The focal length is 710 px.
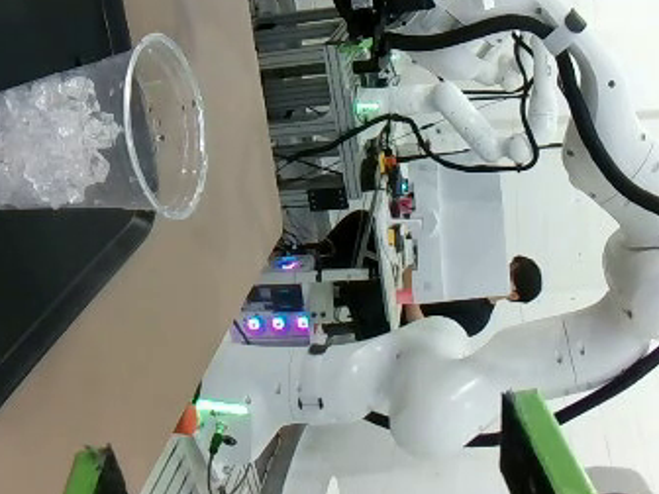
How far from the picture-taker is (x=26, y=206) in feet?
1.140

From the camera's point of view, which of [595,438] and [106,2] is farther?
[595,438]

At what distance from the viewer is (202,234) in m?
0.761

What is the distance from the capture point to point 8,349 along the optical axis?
1.398 ft

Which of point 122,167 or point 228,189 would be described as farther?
point 228,189

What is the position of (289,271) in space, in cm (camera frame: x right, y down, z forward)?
(-16.9, 10.4, 297.0)

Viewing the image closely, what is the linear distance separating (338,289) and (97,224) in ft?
8.232

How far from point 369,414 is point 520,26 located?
0.572 metres

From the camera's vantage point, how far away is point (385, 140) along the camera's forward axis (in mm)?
2914

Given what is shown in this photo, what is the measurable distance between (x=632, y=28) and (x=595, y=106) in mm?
3651

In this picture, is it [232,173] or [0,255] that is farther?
[232,173]

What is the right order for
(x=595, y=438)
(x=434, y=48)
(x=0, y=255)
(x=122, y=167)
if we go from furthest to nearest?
(x=595, y=438), (x=434, y=48), (x=0, y=255), (x=122, y=167)

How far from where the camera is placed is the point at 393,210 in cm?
290.1

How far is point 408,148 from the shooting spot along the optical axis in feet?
10.352

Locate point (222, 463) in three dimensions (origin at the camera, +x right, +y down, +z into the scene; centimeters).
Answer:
(-15.9, 32.5, 101.7)

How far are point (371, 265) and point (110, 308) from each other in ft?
7.820

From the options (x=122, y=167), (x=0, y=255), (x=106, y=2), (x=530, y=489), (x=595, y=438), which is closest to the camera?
(x=530, y=489)

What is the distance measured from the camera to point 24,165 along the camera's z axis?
32.3cm

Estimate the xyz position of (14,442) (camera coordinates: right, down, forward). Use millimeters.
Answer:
(-209, 131, 427)

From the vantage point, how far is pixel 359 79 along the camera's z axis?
8.978ft

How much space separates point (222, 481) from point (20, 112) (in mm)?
858

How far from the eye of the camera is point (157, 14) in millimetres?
653

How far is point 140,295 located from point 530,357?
0.506 metres
